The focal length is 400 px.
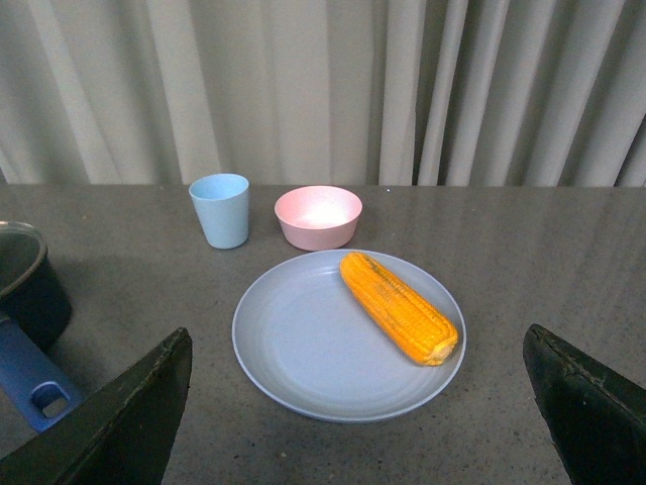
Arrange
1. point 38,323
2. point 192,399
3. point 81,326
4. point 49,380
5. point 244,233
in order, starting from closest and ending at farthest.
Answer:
1. point 49,380
2. point 192,399
3. point 38,323
4. point 81,326
5. point 244,233

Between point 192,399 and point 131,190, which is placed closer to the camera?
point 192,399

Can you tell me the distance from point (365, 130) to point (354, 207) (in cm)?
19.2

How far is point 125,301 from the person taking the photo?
1.519ft

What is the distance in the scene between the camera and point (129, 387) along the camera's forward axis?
75 millimetres

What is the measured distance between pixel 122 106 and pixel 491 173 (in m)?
0.634

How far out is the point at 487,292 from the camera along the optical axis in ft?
1.549

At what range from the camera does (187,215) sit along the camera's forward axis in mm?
631

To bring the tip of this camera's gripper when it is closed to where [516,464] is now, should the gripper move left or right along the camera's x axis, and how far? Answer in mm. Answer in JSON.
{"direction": "right", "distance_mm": 140}

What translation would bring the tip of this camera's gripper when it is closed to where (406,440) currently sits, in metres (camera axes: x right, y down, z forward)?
(0.059, 0.132, 0.220)

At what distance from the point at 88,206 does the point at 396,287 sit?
1.766 feet

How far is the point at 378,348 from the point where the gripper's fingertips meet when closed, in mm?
307

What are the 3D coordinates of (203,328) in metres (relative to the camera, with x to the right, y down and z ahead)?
(-0.127, 0.086, 0.425)

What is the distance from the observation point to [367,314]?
433 mm

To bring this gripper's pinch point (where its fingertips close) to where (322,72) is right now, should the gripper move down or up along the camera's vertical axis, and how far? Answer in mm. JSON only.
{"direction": "up", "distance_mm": 279}

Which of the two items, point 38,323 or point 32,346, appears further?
point 38,323

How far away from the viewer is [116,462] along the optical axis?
0.225 feet

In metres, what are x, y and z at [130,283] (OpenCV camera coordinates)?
(-0.236, 0.044, 0.490)

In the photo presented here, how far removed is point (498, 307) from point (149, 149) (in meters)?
0.616

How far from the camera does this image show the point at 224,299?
46.5 cm

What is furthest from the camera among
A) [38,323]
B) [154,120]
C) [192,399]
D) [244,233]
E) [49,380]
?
[154,120]

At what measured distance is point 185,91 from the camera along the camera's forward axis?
0.613 meters

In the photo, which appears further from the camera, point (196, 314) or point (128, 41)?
point (128, 41)

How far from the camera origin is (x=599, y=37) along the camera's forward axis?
557 millimetres

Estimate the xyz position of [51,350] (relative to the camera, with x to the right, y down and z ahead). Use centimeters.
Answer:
(-27.4, 10.4, 40.1)

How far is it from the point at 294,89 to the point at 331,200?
0.183 meters

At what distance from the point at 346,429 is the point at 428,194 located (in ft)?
1.518
